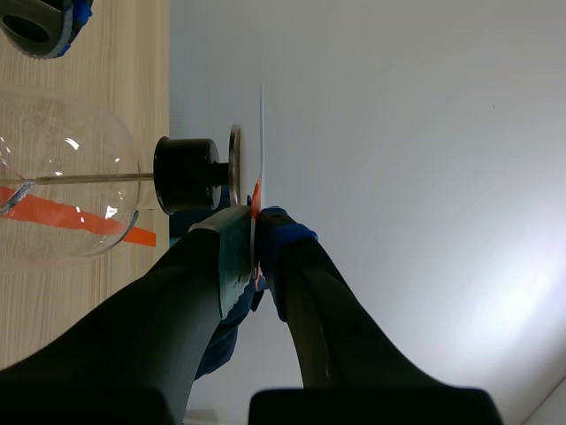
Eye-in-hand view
What depth would a depth sensor at the camera report for point (x=447, y=50)? Use a full sentence.
As far as I can tell, point (x=447, y=50) is 92.6 centimetres from the camera.
Judging from the image, how far is point (x=153, y=25) from point (x=346, y=355)? Tell me briefly.
Straight-line distance, point (x=153, y=25) to point (x=346, y=355): 59.3 centimetres.
Is point (x=153, y=25) in front of point (x=346, y=355), as seen from the camera?
No.
I want the depth gap: how far behind point (x=191, y=266) is point (x=505, y=178)? Use a full sentence.
Measured from the camera, point (x=505, y=178) sits behind point (x=191, y=266) by 102.8 centimetres.
How far apart, point to point, are point (x=505, y=178) and point (x=191, y=266)? Use a full sentence.
Point (x=191, y=266) lies at a distance from point (x=505, y=178) of about 126.6 centimetres.
Distance of point (x=421, y=48) from the lens? Use a full sentence.
Point (x=421, y=48) appears at a camera distance of 92.1 centimetres.
